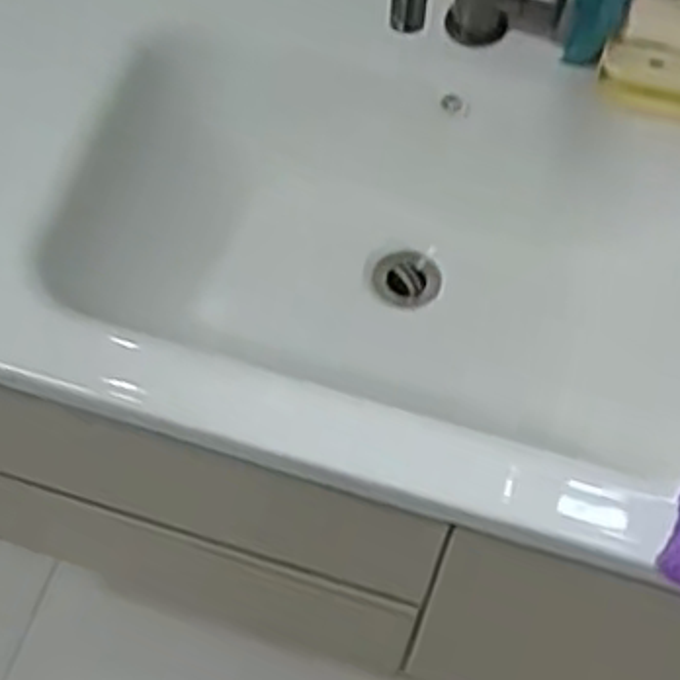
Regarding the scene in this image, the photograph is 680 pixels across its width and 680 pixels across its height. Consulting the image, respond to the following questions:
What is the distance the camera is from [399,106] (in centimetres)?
95.5

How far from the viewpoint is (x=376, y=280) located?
995 mm

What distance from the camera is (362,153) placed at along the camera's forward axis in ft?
3.15

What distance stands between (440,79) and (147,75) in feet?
0.77

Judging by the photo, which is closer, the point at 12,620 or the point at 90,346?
the point at 90,346

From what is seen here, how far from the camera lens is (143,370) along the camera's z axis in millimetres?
1170

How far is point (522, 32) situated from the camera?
0.95 m

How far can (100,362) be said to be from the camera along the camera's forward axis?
3.745ft

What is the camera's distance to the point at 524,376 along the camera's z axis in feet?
3.35

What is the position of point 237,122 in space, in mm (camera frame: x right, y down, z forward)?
(-81, -172, 927)

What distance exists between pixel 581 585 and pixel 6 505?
70.9 cm

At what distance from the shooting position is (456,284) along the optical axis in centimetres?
100.4

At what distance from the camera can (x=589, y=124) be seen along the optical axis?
942 millimetres

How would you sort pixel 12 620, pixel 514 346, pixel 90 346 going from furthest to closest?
pixel 12 620
pixel 90 346
pixel 514 346

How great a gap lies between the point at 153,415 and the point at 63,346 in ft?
0.55

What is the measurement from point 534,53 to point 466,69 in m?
0.06

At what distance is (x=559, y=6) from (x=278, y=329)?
1.134 feet

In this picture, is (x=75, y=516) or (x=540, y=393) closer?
(x=540, y=393)

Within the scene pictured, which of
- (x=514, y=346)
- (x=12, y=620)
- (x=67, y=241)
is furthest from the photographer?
(x=12, y=620)

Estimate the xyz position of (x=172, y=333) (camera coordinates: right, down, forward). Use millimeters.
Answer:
(-143, -6, 1004)

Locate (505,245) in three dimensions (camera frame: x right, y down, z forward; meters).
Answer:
(0.137, -0.079, 0.988)

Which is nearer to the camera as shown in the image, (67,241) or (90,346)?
(67,241)

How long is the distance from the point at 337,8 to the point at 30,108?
0.28 m
